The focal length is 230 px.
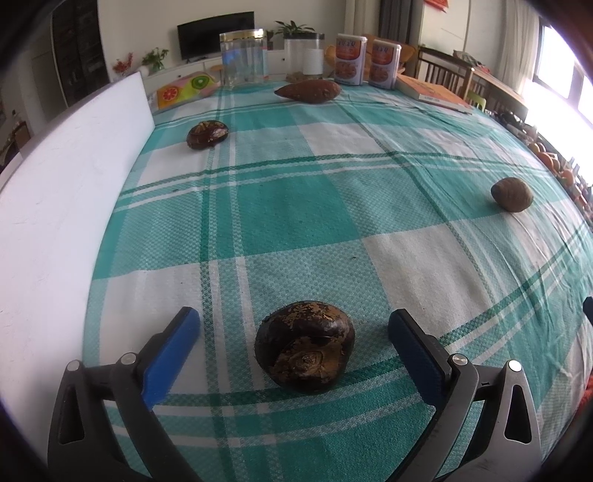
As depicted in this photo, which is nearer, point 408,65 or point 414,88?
point 414,88

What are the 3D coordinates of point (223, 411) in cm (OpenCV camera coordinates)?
(-3.3, 7.8, 8.3)

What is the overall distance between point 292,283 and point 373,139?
0.641 feet

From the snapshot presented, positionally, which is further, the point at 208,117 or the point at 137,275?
the point at 208,117

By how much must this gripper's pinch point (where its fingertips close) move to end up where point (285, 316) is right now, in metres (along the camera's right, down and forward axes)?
(-0.003, -0.008, -0.047)

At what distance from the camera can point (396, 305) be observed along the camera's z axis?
11.5 centimetres

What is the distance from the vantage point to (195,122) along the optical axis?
26.4cm

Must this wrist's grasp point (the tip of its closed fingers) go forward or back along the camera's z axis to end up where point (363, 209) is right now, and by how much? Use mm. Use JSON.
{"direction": "forward", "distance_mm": 28}

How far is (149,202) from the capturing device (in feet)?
0.543

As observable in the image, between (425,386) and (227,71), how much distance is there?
0.511 metres

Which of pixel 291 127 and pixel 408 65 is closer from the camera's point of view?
pixel 291 127

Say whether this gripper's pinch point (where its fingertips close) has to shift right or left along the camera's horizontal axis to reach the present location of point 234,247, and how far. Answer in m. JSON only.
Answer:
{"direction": "left", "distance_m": 0.036}

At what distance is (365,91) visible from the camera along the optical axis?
1.216ft

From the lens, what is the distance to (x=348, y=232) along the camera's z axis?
14.6 cm

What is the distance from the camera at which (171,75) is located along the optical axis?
1744mm

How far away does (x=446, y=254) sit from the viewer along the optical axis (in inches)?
5.30

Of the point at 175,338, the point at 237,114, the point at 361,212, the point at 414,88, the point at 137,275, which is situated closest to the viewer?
the point at 175,338

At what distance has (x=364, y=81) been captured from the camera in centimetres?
42.6

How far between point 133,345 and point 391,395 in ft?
0.459

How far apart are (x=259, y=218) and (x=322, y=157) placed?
0.092 meters

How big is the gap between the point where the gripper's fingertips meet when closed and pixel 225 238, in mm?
60

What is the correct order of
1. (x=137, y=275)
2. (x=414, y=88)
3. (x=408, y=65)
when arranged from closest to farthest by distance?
(x=137, y=275)
(x=414, y=88)
(x=408, y=65)

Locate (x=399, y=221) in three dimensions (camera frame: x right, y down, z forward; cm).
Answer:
(7.7, -1.7, 15.3)

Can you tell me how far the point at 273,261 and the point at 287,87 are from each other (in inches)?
11.42

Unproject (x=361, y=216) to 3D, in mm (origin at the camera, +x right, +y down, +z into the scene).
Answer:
(48, -20, 155)

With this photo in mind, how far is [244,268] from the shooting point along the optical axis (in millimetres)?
130

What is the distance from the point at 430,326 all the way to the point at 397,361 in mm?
29
